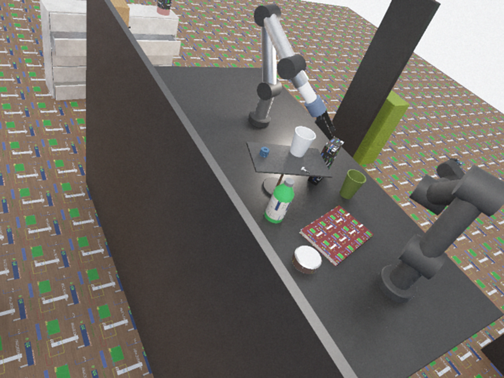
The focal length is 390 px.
Checking the bottle at (279, 201) against the box at (327, 157), the one with less depth is the bottle.
In camera coordinates, the can at (306, 260) has a depth of 1.14m.
Between the book at (336, 235) and the point at (249, 24), the one that lies farther from the camera is the point at (249, 24).
The difference in camera distance, the point at (285, 83) minus the point at (137, 272), is 2.29m.
